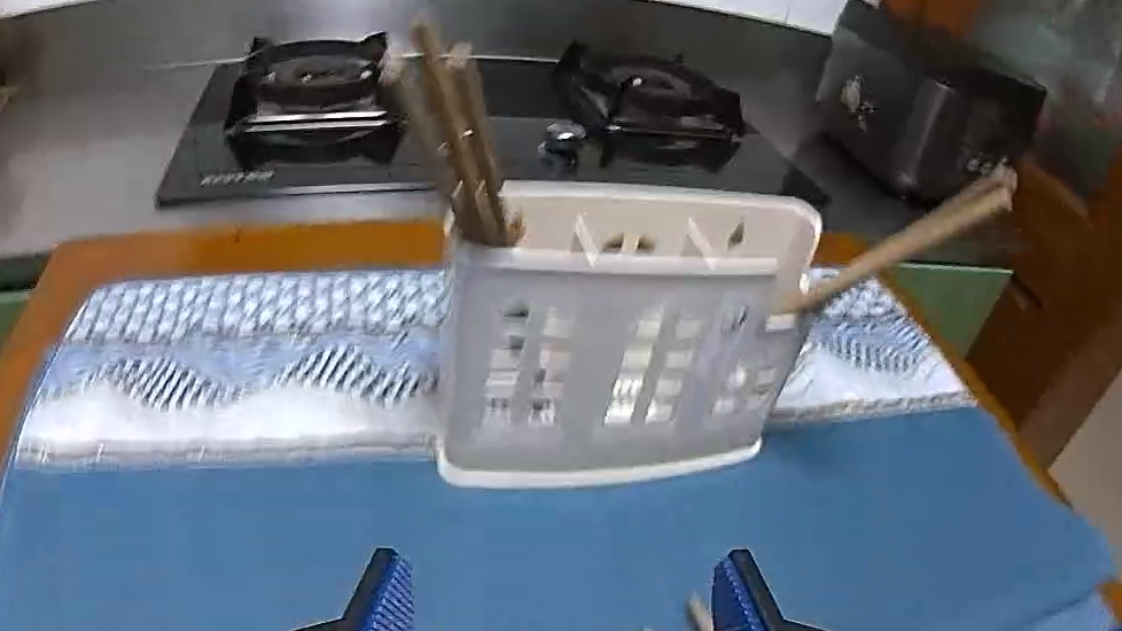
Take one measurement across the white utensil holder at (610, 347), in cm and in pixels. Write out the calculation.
True span ≈ 15.7 cm
Opposite edges: (622, 481), (635, 188)
Span in pixels = √((635 - 622)² + (481 - 188)²) = 293 px
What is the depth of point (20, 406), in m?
0.35
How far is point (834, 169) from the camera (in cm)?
89.3
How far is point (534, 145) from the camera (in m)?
0.76
